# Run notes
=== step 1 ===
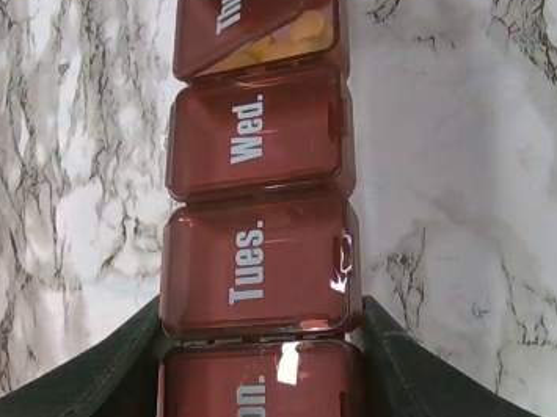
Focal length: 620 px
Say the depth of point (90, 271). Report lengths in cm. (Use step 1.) about 27.1 cm
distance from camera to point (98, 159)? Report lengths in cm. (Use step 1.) about 27.2 cm
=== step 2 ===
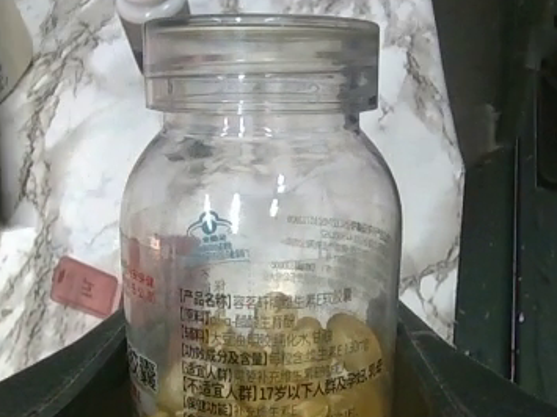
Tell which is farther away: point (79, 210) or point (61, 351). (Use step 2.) point (79, 210)
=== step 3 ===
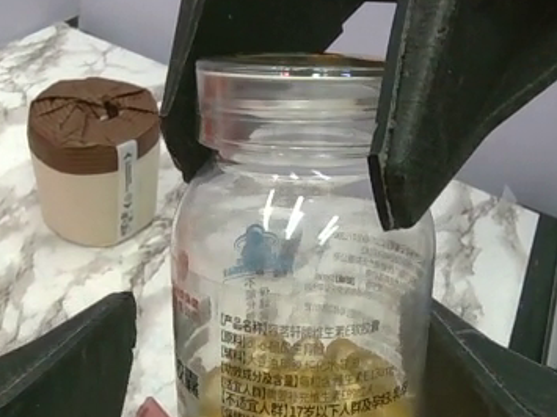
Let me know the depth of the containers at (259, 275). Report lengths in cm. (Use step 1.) about 11.5 cm
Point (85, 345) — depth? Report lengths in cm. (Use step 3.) about 11.6 cm
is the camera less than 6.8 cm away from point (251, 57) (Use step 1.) no
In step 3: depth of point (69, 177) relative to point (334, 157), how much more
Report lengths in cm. about 41.0 cm
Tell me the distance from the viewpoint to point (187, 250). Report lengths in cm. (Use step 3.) about 11.0 cm
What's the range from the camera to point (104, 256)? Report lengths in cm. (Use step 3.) about 55.4 cm
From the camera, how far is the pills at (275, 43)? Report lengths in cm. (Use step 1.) about 12.6 cm
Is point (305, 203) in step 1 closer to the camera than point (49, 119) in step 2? yes
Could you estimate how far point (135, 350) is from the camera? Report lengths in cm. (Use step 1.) about 10.7 cm
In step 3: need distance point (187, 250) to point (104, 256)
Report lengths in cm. about 46.7 cm
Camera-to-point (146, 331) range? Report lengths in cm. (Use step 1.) about 11.7 cm
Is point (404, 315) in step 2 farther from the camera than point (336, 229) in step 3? yes
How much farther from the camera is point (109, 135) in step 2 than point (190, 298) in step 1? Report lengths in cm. 34.3 cm
